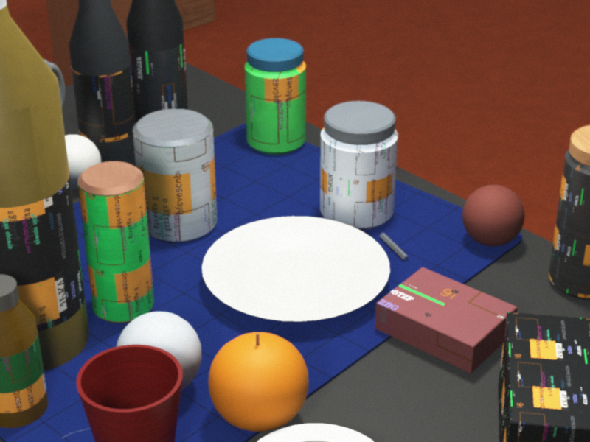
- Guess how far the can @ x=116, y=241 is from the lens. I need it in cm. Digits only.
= 91
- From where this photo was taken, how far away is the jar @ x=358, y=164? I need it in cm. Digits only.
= 105
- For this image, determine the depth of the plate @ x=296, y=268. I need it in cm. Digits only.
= 103
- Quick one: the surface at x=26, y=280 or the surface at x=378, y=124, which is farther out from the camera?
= surface at x=378, y=124
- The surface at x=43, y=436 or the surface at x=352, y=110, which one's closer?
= surface at x=43, y=436
